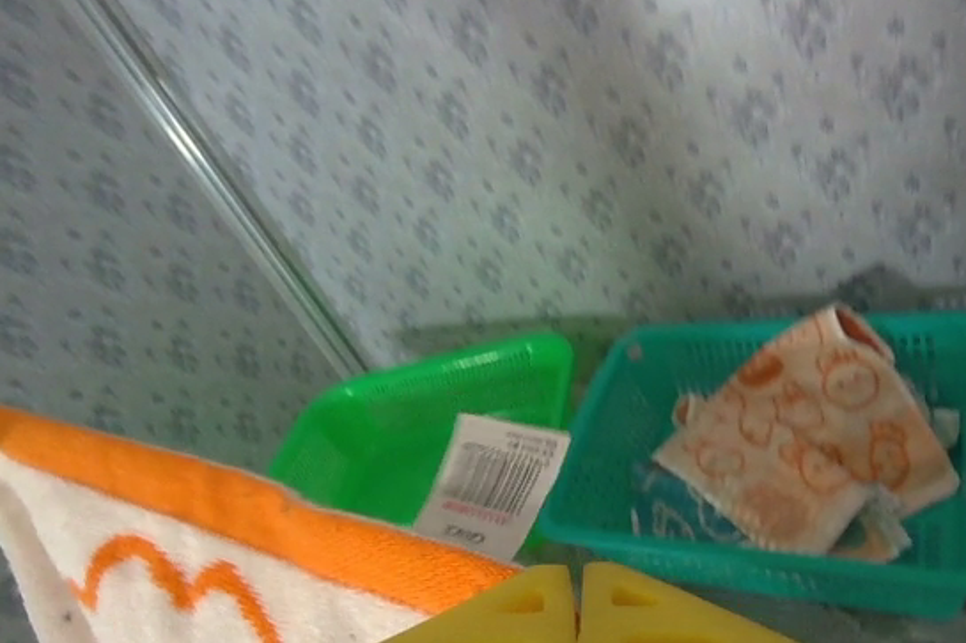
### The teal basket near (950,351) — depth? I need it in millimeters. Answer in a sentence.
The teal basket near (950,351) sits 587mm from the camera.

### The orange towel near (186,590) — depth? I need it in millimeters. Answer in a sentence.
The orange towel near (186,590) sits 166mm from the camera.

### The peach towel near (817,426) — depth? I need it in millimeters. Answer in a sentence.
The peach towel near (817,426) sits 606mm from the camera.

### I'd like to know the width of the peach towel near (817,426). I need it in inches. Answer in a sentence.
The real width of the peach towel near (817,426) is roughly 7.7in.

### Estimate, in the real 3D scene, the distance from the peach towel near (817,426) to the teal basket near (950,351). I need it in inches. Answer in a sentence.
The estimated distance from the teal basket near (950,351) to the peach towel near (817,426) is 5.0in.

